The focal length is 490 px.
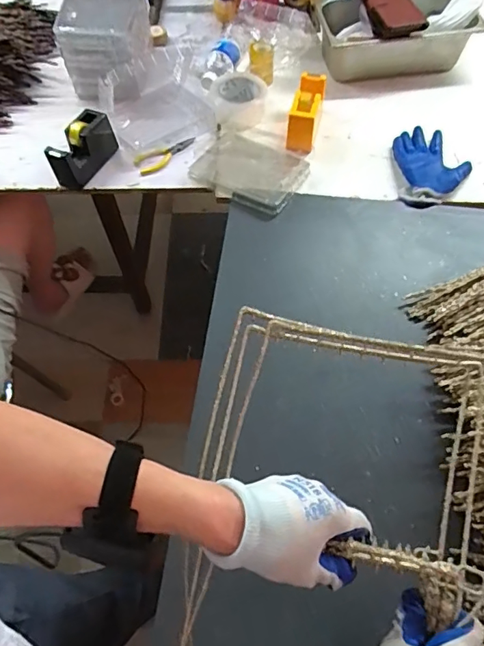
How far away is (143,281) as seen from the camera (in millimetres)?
1535

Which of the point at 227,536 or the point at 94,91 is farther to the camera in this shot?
the point at 94,91

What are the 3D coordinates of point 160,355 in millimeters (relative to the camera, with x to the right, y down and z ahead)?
(-253, 102, 1523)

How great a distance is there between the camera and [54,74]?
41.04 inches

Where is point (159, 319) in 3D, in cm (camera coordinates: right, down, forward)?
(-25.8, -1.0, 152.8)

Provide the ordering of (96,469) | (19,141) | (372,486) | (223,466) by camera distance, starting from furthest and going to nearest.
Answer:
(19,141)
(372,486)
(223,466)
(96,469)

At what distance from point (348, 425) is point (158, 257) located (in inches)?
43.33

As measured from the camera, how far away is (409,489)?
0.62m

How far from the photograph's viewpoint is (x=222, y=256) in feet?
2.61

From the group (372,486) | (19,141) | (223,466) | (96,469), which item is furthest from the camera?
(19,141)

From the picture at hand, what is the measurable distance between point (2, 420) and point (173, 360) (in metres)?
1.16

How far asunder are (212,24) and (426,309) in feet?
2.75

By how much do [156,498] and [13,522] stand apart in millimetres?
93

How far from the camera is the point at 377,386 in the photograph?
0.68 m

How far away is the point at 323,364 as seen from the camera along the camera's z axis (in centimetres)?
69.3

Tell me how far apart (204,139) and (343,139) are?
270mm

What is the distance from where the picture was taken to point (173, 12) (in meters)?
1.17

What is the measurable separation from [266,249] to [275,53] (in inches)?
17.17

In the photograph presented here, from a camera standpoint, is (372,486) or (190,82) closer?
(372,486)

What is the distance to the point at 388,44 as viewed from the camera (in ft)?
3.12

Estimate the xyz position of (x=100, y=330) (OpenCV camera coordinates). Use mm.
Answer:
(-431, 24, 1487)

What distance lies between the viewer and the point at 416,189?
845 millimetres
